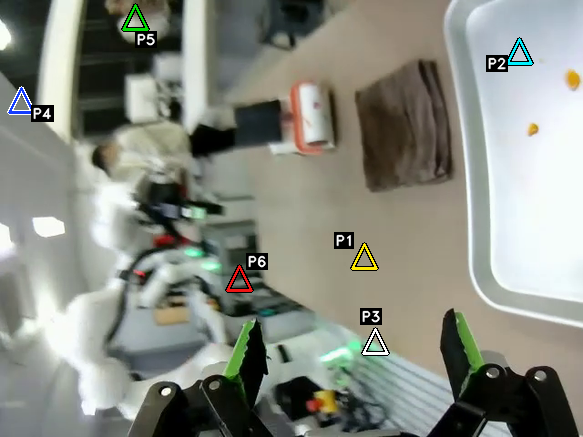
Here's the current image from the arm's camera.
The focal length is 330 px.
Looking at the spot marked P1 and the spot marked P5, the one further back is the spot marked P5.
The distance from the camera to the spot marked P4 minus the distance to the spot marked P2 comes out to 2.41 m.
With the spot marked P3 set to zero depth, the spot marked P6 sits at 1.79 m.
